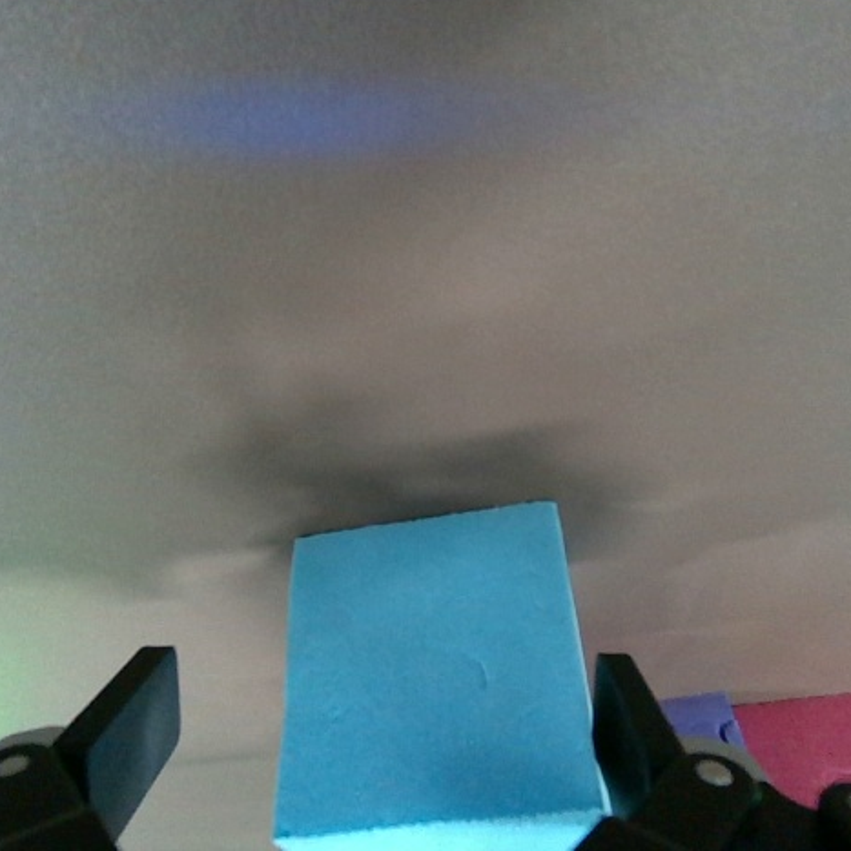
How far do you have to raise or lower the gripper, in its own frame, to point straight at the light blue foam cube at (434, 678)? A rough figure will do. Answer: 2 cm up.
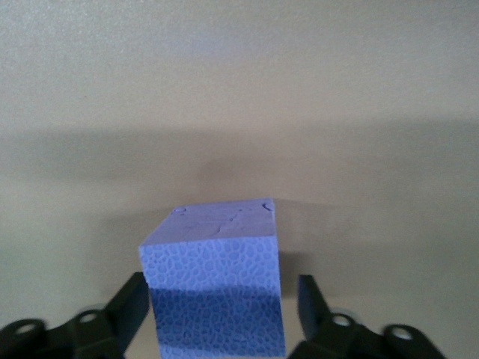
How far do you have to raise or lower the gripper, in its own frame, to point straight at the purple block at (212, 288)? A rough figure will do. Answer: 2 cm up.
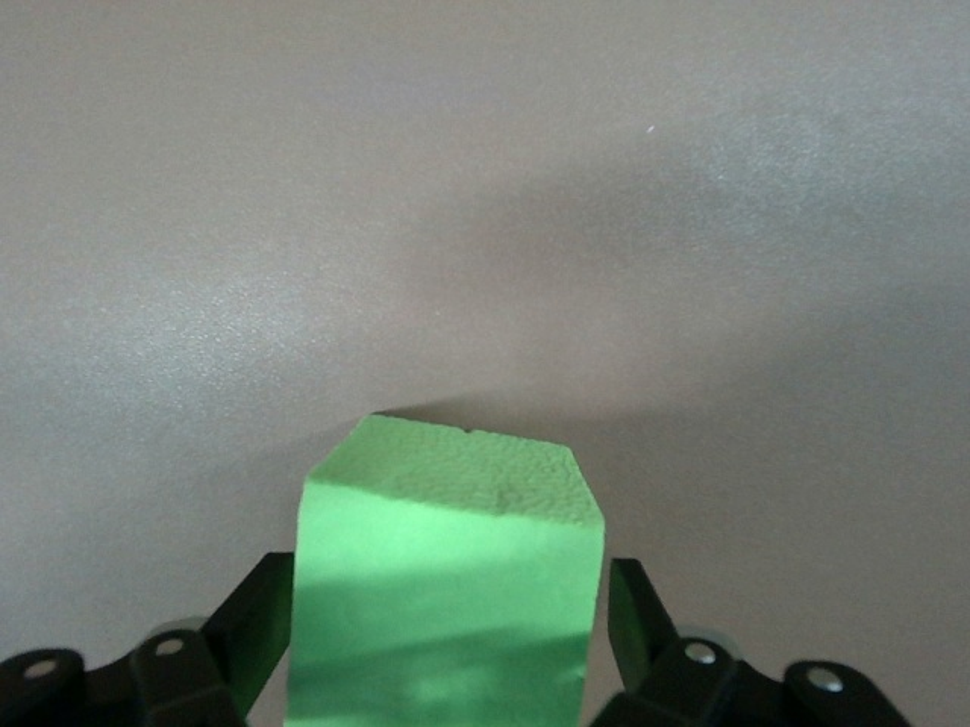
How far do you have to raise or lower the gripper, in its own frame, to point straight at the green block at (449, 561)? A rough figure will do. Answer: 3 cm up.
